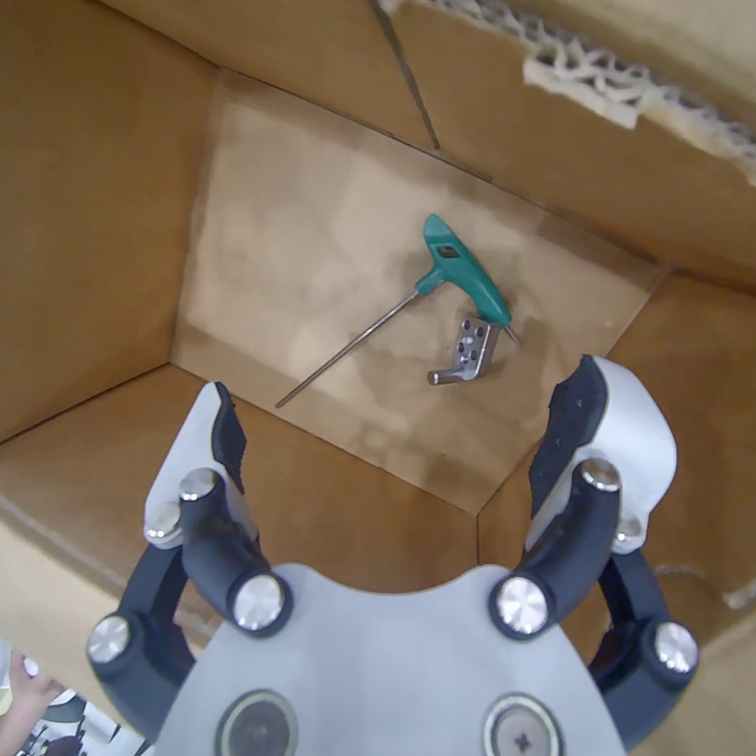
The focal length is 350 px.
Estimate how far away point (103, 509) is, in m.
0.166
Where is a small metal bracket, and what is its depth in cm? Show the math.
Location: (470, 351)
Opposite edges: (451, 384), (491, 323)
Span in the image = sqrt((491 - 451)**2 + (384 - 323)**2) = 73 px
Physical span ~ 4.6 cm
Depth = focal length * physical span / span in the image = 350 * 4.6 / 73 = 22.1 cm
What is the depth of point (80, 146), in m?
0.145
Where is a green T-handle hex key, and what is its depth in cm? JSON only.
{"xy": [463, 275], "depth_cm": 19.8}
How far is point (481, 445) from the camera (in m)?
0.253
